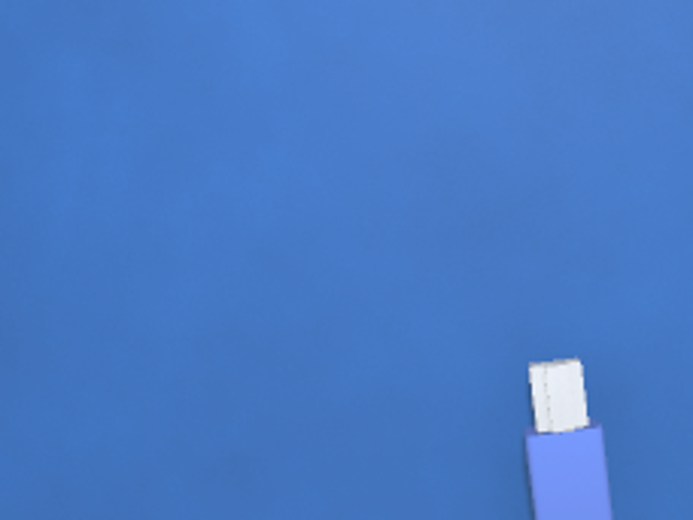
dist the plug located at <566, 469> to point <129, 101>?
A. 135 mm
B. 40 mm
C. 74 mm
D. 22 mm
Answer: A
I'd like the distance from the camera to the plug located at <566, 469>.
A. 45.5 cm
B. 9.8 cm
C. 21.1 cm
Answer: C
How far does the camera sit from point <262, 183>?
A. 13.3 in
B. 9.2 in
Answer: B
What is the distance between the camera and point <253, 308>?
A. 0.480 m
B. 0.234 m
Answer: B
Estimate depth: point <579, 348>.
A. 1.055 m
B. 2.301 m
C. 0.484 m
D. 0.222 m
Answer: D
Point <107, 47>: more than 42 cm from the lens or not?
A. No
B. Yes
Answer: A
